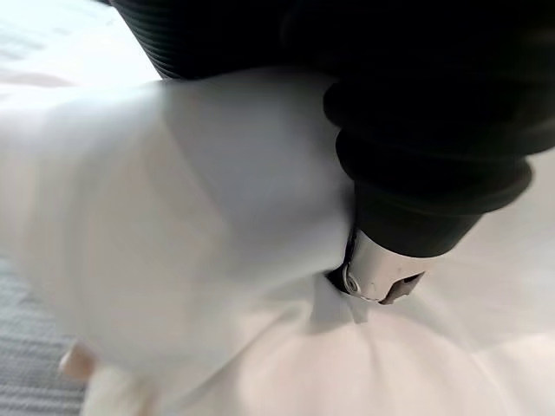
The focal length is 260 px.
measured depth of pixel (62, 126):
5.1 in
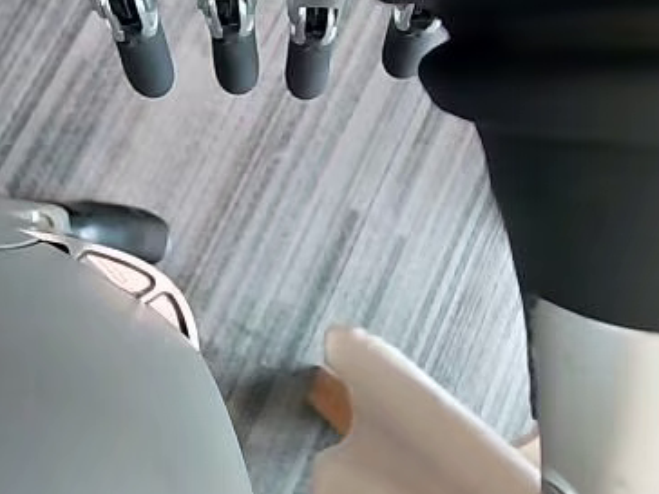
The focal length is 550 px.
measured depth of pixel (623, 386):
3.1 in
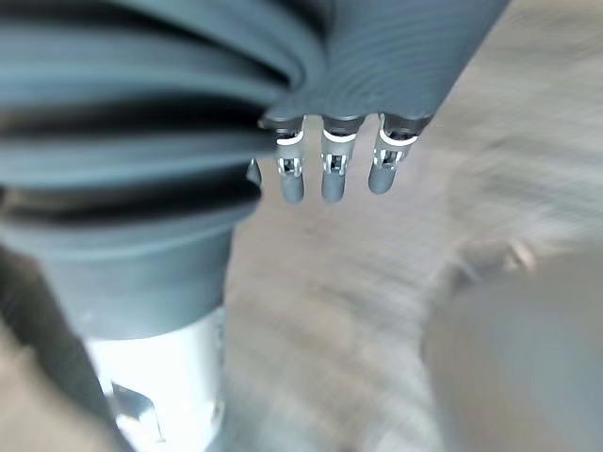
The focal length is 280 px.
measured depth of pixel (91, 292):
2.6 in
